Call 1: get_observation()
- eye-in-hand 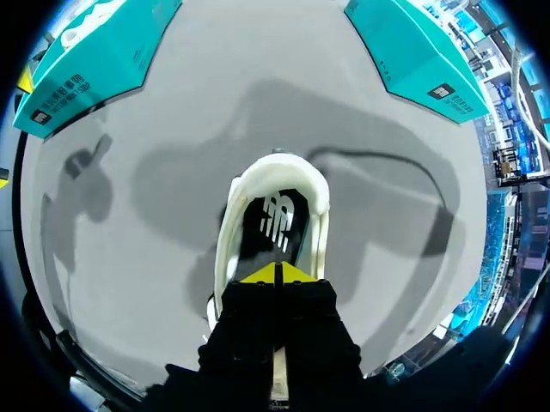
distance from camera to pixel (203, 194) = 193mm.
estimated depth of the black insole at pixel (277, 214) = 166mm.
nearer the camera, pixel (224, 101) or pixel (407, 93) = Pixel (224, 101).
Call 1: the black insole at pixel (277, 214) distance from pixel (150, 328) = 262mm.
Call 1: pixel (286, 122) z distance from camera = 213mm.
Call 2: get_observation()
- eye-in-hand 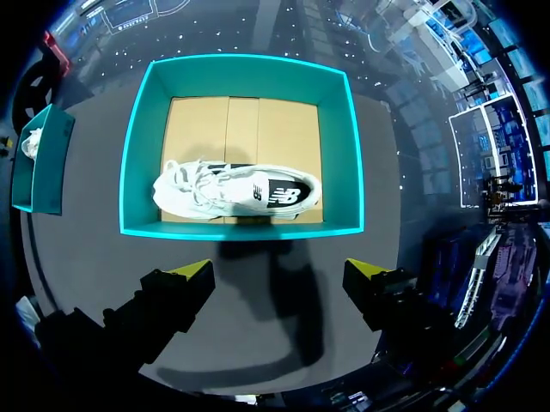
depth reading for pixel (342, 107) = 298mm.
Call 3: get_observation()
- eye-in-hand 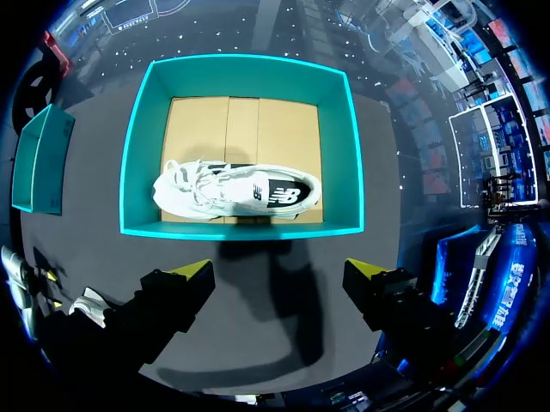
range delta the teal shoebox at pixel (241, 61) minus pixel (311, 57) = -196mm.
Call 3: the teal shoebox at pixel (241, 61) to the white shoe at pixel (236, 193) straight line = 233mm.
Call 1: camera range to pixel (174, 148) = 188mm.
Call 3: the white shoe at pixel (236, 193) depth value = 267mm.
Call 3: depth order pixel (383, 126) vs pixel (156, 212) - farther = Pixel (383, 126).
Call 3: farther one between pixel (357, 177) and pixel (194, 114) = Pixel (194, 114).
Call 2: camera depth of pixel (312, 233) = 244mm.
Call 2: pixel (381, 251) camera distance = 437mm.
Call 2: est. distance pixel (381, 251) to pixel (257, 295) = 351mm.
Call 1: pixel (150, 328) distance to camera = 167mm.
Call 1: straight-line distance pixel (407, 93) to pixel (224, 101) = 324mm.
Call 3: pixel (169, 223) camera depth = 294mm.
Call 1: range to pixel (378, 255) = 231mm.
